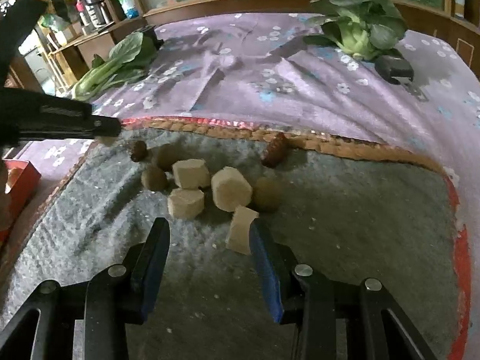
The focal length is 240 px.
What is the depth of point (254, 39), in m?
0.416
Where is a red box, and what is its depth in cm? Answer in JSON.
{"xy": [19, 178], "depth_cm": 24.6}
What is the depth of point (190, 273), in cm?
15.3
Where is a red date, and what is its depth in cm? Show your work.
Pixel: (275, 149)
Edges: (263, 166), (287, 138)
Size in pixels = sqrt((287 - 263)^2 + (166 - 138)^2) = 37 px
Actual size ≈ 3.1 cm
Distance = focal length * actual size / size in pixels = 240 * 3.1 / 37 = 20.1 cm
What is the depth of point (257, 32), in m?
0.443
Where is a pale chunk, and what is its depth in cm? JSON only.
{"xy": [240, 231], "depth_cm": 14.4}
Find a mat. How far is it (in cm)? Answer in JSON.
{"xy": [358, 238], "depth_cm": 13.4}
